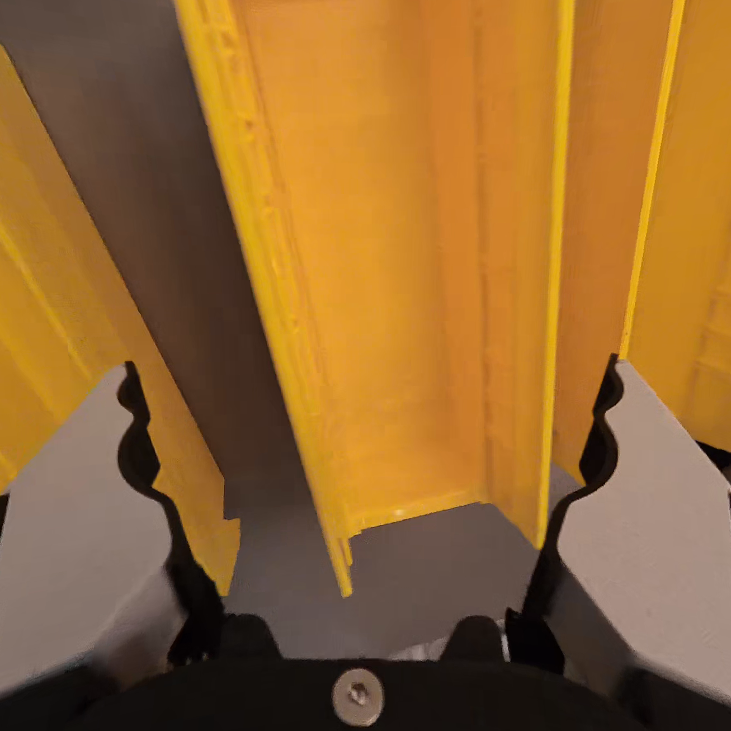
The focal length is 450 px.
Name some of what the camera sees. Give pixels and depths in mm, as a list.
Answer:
- grey counter (79,90): 225 mm

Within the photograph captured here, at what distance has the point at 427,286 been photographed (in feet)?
0.877

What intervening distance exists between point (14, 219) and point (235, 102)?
0.301ft

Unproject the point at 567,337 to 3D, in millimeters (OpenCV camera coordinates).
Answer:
(122, -16, 268)

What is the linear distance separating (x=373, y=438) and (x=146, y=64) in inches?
9.18

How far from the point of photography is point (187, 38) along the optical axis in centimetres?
11.6

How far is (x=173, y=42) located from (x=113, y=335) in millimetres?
142

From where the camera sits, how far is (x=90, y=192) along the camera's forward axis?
0.797 feet

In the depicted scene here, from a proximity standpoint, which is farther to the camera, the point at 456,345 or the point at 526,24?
the point at 456,345

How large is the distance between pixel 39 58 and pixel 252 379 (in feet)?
0.619

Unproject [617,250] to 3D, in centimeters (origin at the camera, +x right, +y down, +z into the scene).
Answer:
(11.6, -5.2, 20.7)

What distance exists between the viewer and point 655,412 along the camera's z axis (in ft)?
0.320

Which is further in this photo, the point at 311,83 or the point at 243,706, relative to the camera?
the point at 311,83

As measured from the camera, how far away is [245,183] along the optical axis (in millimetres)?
134

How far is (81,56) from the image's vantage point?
220 mm

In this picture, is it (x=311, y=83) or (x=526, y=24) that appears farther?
(x=311, y=83)

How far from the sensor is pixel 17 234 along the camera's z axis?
0.160 m

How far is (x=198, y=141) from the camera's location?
0.240m
